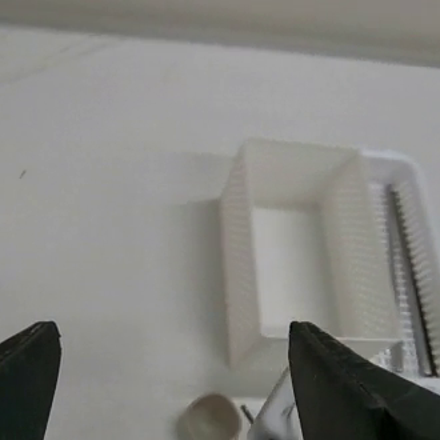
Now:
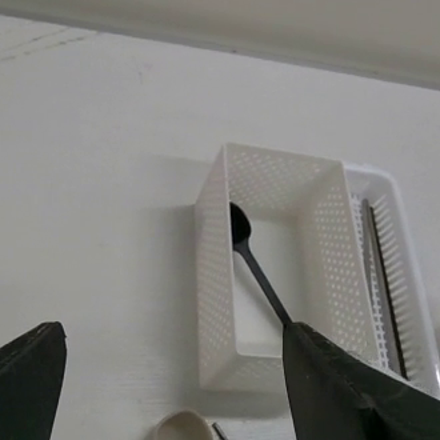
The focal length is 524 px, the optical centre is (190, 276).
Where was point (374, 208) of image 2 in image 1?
[396, 193]
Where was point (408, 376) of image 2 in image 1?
[434, 356]
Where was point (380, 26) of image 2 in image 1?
[399, 11]
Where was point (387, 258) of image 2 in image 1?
[411, 240]
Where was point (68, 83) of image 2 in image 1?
[96, 89]
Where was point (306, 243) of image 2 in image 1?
[328, 230]
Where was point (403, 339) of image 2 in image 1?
[428, 319]
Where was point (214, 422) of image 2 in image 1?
[242, 403]
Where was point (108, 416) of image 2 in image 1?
[144, 399]
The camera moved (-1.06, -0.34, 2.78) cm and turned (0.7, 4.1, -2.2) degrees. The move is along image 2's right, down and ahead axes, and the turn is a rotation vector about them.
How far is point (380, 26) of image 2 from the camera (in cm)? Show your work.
In image 1: (399, 11)
Lens distortion: small
With the camera's turn undone = (399, 11) rotated by (-0.7, -4.1, 2.2) degrees = (365, 33)
Parallax in x = 365 − 380 = -15 px
Pixels from centre = 365 − 190 = 175 px
Depth = (focal length × move right − pixels from centre × move ahead) ÷ parallax = (524 × (-1.06) − 175 × 2.78) ÷ (-15) = (-555.44 − 486.5) ÷ (-15) = -1041.94 ÷ (-15) = 69.5 cm
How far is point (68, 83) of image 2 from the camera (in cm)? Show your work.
In image 1: (96, 89)
Lens distortion: small
With the camera's turn undone = (96, 89) rotated by (-0.7, -4.1, 2.2) degrees = (64, 89)
Parallax in y = 89 − 83 = 6 px, too small to triangulate
Depth ≈ 57.4 cm
